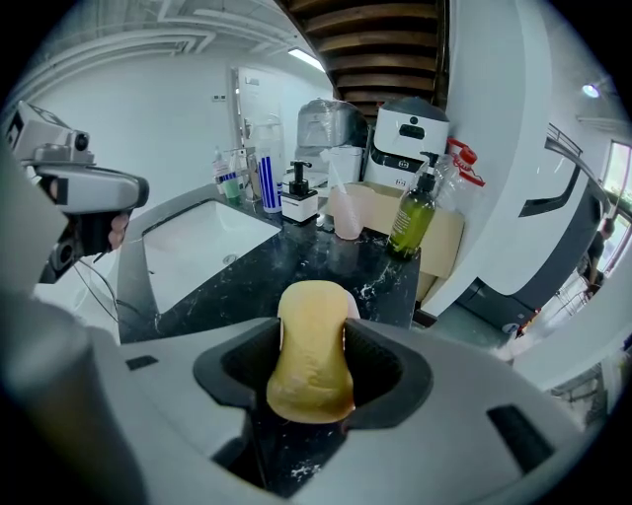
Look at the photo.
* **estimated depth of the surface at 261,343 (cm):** 6.8
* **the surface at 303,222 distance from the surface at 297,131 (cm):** 137.5
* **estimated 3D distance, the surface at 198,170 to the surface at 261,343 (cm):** 248.3
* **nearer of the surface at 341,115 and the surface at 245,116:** surface at 341,115
